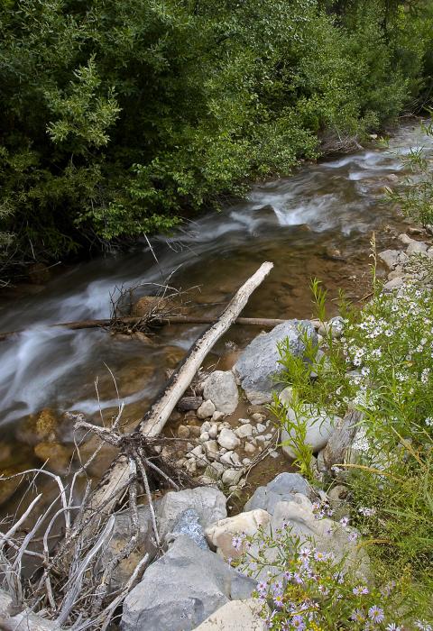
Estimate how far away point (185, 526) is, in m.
2.725
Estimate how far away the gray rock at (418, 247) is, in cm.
670.3
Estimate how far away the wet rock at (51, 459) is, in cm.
415.2
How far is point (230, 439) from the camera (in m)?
3.865
